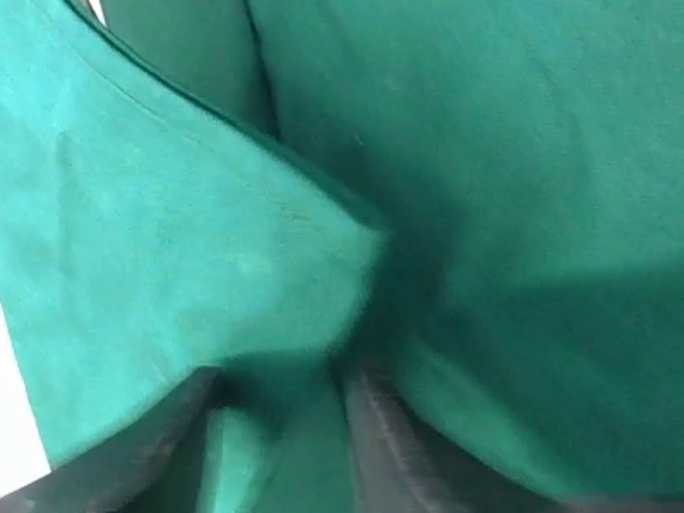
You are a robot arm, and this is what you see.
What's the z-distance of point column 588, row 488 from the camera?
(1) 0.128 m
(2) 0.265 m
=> 1
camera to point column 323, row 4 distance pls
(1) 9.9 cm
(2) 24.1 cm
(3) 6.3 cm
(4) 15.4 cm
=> 4
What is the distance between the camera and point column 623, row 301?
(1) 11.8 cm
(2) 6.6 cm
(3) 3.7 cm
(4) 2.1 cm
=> 1
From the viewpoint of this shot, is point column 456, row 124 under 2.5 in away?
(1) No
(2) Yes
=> 1
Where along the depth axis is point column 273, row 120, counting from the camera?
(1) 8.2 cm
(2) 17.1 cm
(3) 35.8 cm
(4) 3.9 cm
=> 2
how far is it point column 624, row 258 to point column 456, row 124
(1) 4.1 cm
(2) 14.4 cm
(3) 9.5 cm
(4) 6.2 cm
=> 1
